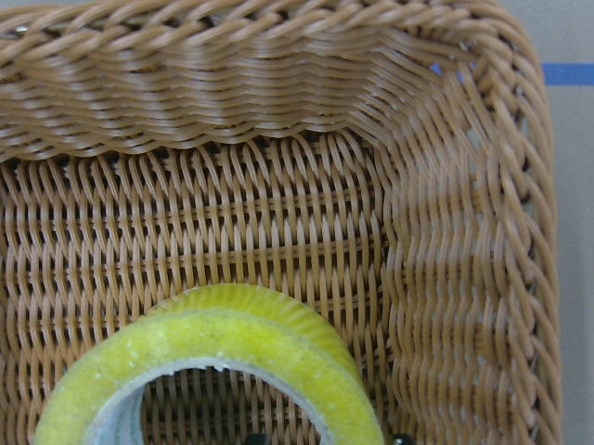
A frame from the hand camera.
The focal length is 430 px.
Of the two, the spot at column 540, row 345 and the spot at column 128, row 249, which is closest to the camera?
the spot at column 540, row 345
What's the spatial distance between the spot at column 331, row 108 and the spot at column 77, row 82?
approximately 0.088 metres
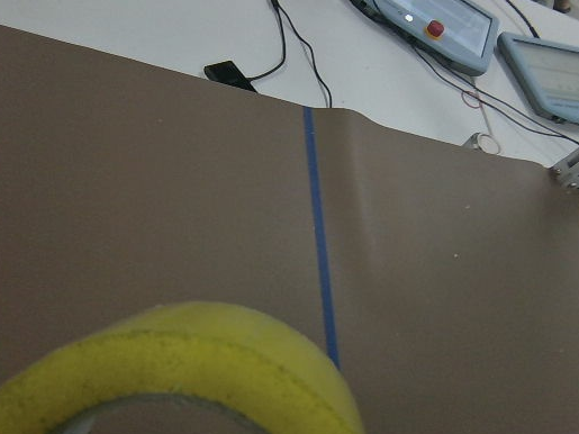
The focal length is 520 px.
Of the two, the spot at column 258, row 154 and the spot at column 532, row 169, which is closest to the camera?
the spot at column 258, row 154
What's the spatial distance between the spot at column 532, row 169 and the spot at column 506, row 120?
approximately 0.150 metres
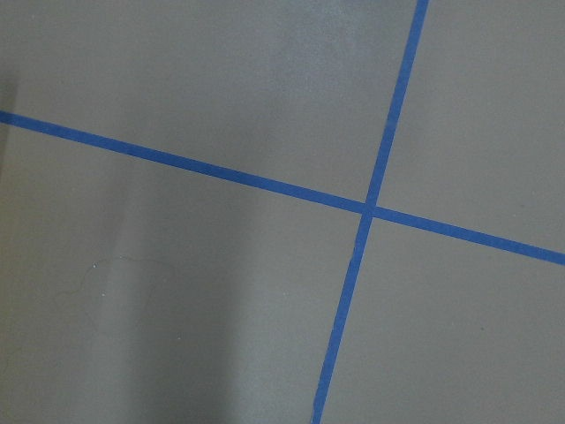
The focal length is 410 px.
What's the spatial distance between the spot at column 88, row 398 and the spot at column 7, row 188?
approximately 0.199 metres
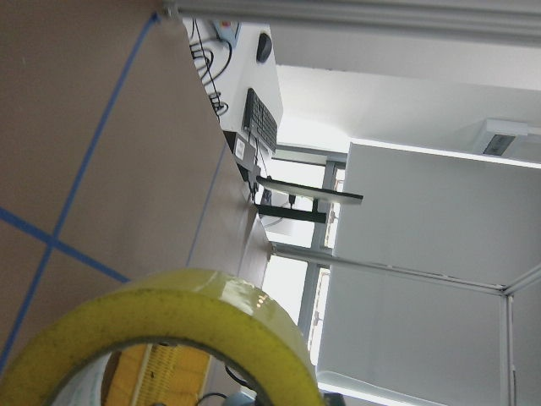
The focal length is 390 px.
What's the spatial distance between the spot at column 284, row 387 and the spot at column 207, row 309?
approximately 0.045 metres
